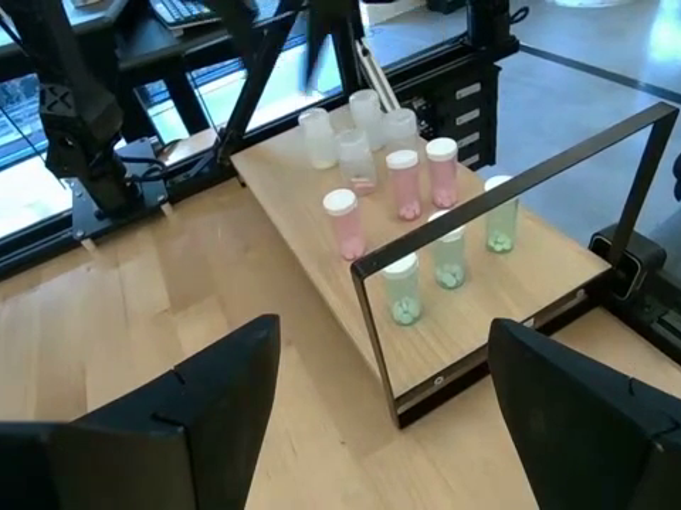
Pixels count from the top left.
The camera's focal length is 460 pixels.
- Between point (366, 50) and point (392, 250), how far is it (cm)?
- about 48.4 centimetres
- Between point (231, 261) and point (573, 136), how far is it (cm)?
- about 192.5 centimetres
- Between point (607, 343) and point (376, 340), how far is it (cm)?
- about 21.6 centimetres
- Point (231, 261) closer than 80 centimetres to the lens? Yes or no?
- yes
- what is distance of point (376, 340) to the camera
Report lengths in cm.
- about 25.0 centimetres
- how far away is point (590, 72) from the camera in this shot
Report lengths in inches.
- about 92.6 inches
